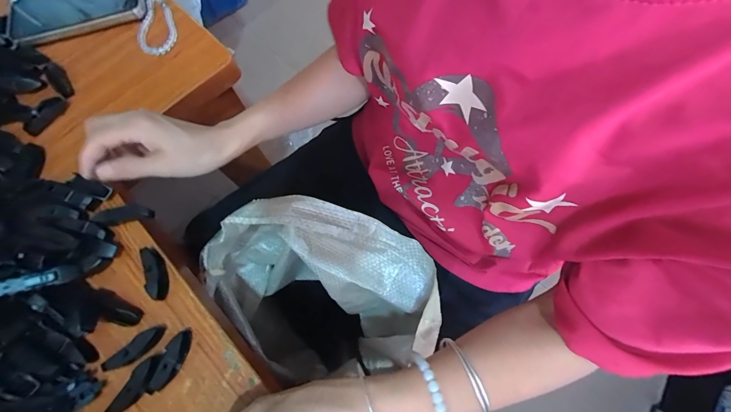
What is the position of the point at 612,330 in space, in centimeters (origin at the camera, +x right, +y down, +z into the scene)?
(16.6, 8.4, 20.9)

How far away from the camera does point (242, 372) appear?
0.909 feet

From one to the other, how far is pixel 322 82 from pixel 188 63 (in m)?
0.176

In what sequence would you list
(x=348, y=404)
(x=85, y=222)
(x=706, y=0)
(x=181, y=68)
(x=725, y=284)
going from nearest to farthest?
(x=706, y=0)
(x=725, y=284)
(x=348, y=404)
(x=85, y=222)
(x=181, y=68)

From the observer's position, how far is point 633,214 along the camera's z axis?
18.0 centimetres

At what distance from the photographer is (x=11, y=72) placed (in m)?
0.370

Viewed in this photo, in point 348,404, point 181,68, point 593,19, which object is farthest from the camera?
point 181,68

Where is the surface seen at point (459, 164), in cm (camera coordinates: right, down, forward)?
(9.2, -4.1, 30.2)

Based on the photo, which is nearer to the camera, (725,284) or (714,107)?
(714,107)

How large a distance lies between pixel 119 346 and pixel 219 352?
0.302 ft

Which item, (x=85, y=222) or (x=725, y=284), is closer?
(x=725, y=284)

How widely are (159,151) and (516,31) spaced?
29.4 centimetres

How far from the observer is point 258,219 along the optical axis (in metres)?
0.335

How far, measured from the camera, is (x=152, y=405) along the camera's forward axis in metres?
0.271

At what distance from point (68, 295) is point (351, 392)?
0.883 ft

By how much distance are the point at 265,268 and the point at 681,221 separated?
17.63 inches

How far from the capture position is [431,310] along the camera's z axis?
33.2 cm

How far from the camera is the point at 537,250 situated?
0.869 ft

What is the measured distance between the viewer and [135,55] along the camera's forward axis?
1.290 ft

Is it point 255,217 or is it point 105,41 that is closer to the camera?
point 255,217

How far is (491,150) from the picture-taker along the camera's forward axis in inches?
8.40

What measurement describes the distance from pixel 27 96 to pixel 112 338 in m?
0.319

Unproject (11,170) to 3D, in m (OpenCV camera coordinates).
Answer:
(-0.374, -0.038, 0.329)
